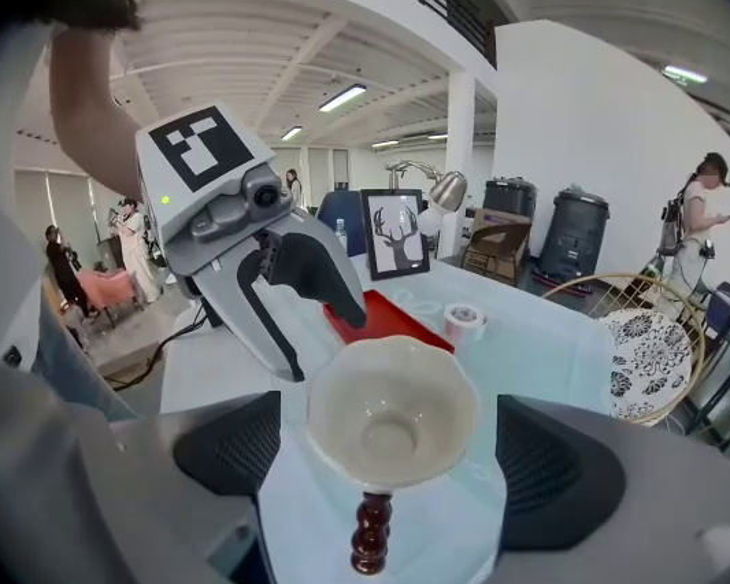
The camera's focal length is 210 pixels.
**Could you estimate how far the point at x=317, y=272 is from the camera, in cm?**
17.8 cm.

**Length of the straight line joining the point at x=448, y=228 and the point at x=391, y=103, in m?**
2.768 m.

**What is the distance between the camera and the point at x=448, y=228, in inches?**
94.2 in.

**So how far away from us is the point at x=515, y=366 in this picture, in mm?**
217 mm.

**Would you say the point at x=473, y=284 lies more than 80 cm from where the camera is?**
Nope.

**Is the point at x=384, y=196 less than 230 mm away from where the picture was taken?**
Nope.

